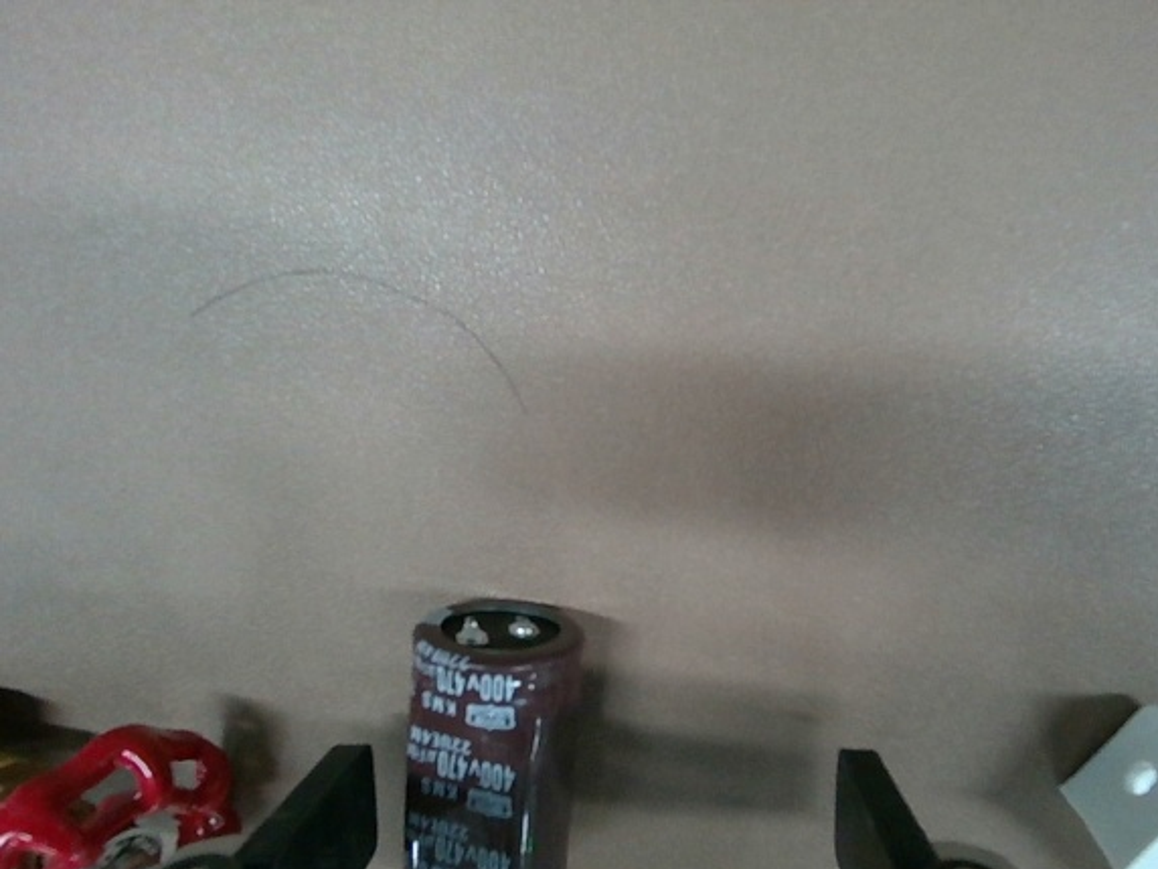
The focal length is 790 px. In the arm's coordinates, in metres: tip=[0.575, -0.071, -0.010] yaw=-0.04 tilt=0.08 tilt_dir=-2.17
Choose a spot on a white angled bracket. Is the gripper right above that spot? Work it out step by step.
White angled bracket: at (1154, 795)
Spot straight below the gripper: (605, 791)
Offset right in the picture ≈ 0.098 m
Offset up in the picture ≈ 0.013 m
Picture right, in the arm's axes = (cos(yaw), sin(yaw)) = (cos(-0.04), sin(-0.04)) = (0.999, -0.040)
Picture up, in the arm's axes = (-sin(yaw), cos(yaw)) = (0.040, 0.999)
Move = offset right · picture right + offset up · picture up = 0.098 · (0.999, -0.040) + 0.013 · (0.040, 0.999) = (0.098, 0.009) m
New position = tip + move = (0.575, -0.071) + (0.098, 0.009) = (0.673, -0.062) m
Distance to move = √(0.098² + 0.009²) = 0.098 m
Lined up (within 0.02 m)? 0.098 ≥ 0.02, so no
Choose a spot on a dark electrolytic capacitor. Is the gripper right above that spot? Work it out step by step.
Dark electrolytic capacitor: at (497, 663)
Spot straight below the gripper: (605, 791)
Offset right in the picture ≈ -0.013 m
Offset up in the picture ≈ 0.041 m
Picture right, in the arm's axes = (cos(yaw), sin(yaw)) = (cos(-0.04), sin(-0.04)) = (0.999, -0.040)
Picture up, in the arm's axes = (-sin(yaw), cos(yaw)) = (0.040, 0.999)
Move = offset right · picture right + offset up · picture up = -0.013 · (0.999, -0.040) + 0.041 · (0.040, 0.999) = (-0.011, 0.041) m
New position = tip + move = (0.575, -0.071) + (-0.011, 0.041) = (0.564, -0.030) m
Distance to move = √((-0.011)² + 0.041²) = 0.042 m
Lined up (within 0.02 m)? 0.042 ≥ 0.02, so no
